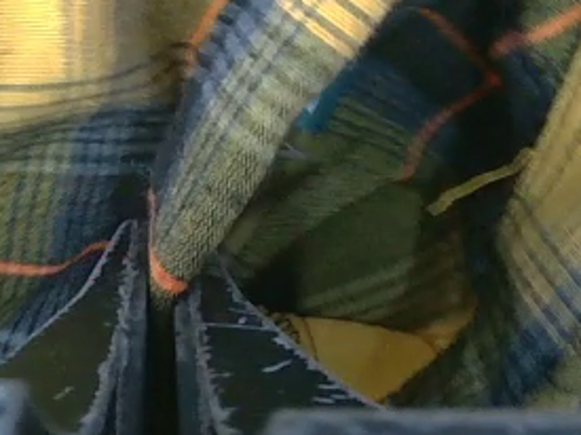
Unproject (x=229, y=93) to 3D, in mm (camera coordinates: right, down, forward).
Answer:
(-8, -16, 107)

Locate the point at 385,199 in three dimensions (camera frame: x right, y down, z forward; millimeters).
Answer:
(16, -3, 146)

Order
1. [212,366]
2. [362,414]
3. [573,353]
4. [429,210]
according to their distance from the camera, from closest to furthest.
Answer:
[362,414], [212,366], [573,353], [429,210]

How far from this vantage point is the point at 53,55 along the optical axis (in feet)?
0.40

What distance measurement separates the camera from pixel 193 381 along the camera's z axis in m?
0.09

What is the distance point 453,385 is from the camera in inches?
5.32

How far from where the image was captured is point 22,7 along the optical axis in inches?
4.69

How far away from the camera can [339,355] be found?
5.77 inches

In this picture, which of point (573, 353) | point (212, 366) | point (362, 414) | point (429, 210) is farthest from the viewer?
point (429, 210)

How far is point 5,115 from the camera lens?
0.406ft

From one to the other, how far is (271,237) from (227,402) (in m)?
0.07

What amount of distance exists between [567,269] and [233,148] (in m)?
0.05

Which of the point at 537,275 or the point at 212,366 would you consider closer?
the point at 212,366

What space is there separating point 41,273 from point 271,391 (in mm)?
72

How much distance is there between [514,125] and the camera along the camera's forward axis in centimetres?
13.5

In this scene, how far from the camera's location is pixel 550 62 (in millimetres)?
124

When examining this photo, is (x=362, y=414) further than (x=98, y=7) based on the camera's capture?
No

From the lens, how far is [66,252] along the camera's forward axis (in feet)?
0.46

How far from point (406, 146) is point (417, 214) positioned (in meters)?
0.01

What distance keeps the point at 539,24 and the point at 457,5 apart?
1.2 centimetres

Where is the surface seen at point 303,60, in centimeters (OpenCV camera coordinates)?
(0.1, -2.0, 10.3)

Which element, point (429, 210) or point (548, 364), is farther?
point (429, 210)

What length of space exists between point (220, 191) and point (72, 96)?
3.4 cm
